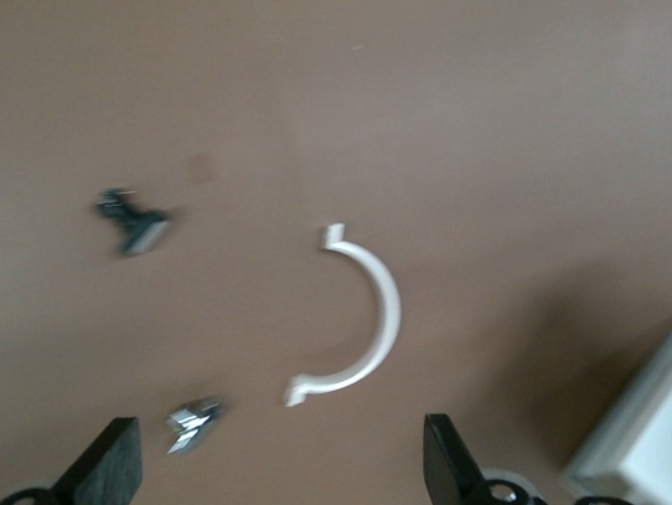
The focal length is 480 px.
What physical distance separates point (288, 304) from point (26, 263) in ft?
0.859

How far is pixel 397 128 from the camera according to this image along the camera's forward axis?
0.537 metres

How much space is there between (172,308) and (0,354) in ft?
0.549

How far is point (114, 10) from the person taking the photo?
46.0cm

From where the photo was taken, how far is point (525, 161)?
57.8 cm

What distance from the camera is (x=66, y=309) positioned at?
0.463 meters

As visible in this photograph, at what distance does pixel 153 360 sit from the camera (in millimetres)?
486

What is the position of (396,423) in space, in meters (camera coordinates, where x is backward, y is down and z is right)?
(-0.555, 0.195, 0.068)

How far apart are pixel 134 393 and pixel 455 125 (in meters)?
0.454

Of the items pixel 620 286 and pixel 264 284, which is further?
pixel 620 286

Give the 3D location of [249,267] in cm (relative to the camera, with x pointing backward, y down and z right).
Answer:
(-50.5, 1.6, -9.1)

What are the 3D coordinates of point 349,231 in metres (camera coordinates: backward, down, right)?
(-0.530, -0.023, 0.014)

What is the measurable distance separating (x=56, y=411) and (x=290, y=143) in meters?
0.361

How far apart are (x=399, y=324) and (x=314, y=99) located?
26.5 centimetres

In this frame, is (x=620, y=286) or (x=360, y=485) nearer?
(x=360, y=485)

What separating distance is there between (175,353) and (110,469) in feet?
1.251

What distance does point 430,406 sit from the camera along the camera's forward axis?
0.564 meters

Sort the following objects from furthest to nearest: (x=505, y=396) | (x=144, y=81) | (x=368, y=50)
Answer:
(x=505, y=396), (x=368, y=50), (x=144, y=81)

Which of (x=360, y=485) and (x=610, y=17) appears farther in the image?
(x=610, y=17)

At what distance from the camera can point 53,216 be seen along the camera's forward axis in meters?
0.456

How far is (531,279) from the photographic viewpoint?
0.588m

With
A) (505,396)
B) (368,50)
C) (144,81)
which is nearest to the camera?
(144,81)

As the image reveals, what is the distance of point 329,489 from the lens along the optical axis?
539 mm
